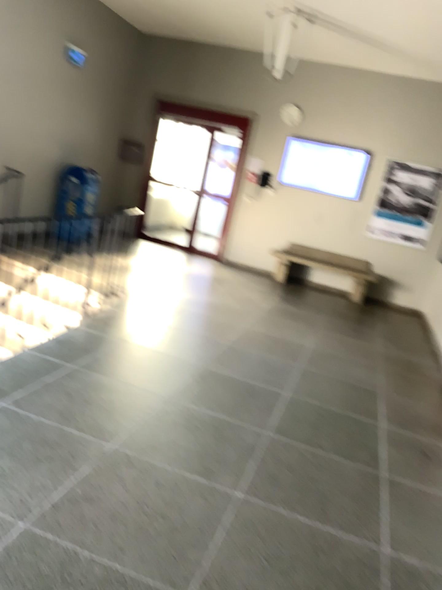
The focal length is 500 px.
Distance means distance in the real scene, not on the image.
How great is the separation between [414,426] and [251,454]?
4.94 feet

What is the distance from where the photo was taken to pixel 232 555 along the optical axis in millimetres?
1974

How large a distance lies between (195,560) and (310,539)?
558 millimetres

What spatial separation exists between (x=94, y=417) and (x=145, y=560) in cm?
105

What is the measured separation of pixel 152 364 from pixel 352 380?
1.75 meters

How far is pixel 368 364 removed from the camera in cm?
478

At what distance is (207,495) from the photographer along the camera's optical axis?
7.56ft

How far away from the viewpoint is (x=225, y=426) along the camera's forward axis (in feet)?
9.76

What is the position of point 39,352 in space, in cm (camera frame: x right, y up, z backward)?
(-126, -41, -343)

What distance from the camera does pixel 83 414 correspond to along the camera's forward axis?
9.04ft

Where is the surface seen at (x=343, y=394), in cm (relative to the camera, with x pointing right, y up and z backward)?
(95, -79, -390)

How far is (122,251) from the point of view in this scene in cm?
472

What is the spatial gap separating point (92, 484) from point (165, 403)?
930 millimetres

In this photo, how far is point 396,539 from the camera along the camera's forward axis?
2.29m

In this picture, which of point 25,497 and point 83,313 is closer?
point 25,497

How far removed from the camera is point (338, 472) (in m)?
2.74

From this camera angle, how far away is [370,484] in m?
2.70

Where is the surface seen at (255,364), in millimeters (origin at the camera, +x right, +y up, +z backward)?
(278, -588, -4125)

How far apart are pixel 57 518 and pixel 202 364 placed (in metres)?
2.00
